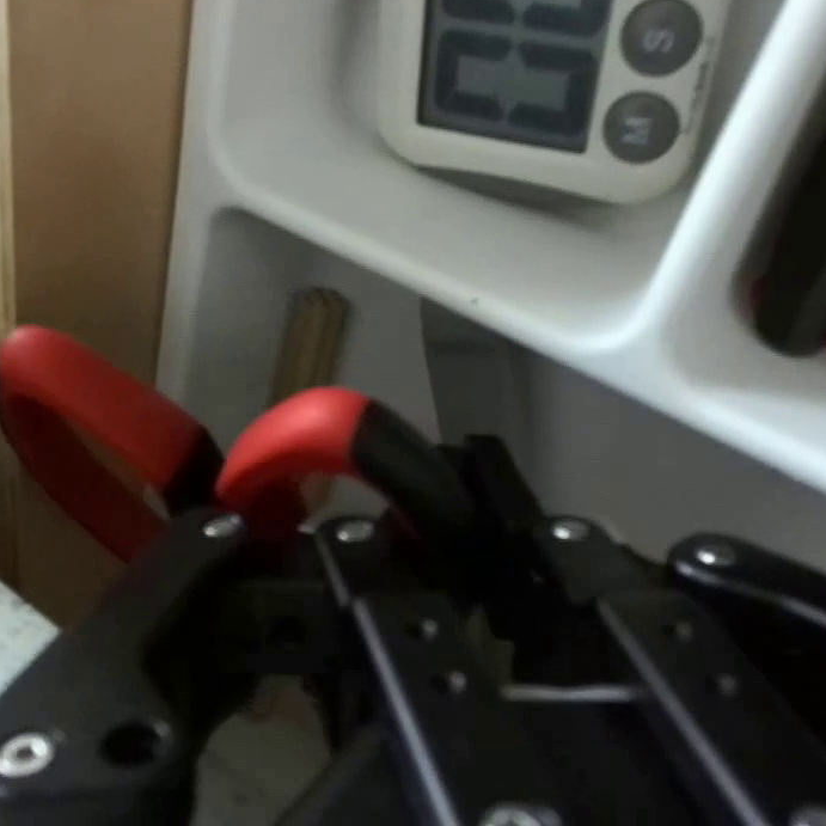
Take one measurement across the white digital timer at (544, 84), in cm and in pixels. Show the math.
Physical size: about 6.1 cm
Opposite edges: (379, 84), (708, 84)
Size in pixels = 708 - 379 = 329 px
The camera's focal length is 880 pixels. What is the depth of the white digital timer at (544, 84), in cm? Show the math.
Distance from the camera = focal length * physical size / size in pixels = 880 * 6.1 / 329 = 16.3 cm
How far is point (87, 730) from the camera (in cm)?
8.7
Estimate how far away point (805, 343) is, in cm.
14.9
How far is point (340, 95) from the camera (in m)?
0.187
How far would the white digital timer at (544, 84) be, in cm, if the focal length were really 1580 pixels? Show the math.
Distance from the camera = focal length * physical size / size in pixels = 1580 * 6.1 / 329 = 29.3 cm
